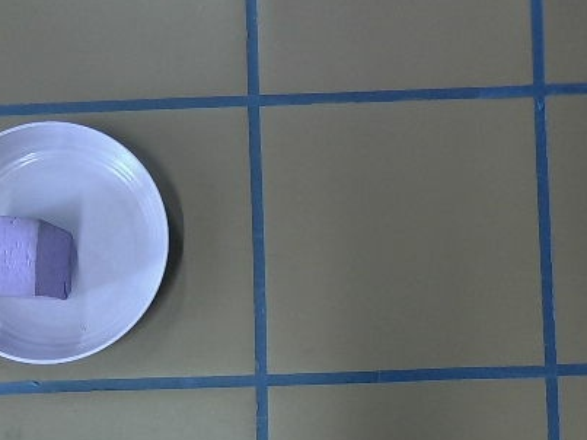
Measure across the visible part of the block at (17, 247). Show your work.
True span ~ 5.9 cm
Edge pixels: (13, 296), (21, 217)
Span in pixels = sqrt((21 - 13)**2 + (296 - 217)**2) = 79 px
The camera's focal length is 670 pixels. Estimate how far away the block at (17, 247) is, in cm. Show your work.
Depth = focal length * true span / span in pixels = 670 * 5.9 / 79 = 50.0 cm
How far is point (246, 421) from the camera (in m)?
0.561
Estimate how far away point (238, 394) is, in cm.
56.2
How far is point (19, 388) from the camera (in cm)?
56.6
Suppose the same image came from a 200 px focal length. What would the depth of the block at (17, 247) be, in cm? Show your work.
Depth = focal length * true span / span in pixels = 200 * 5.9 / 79 = 14.9 cm
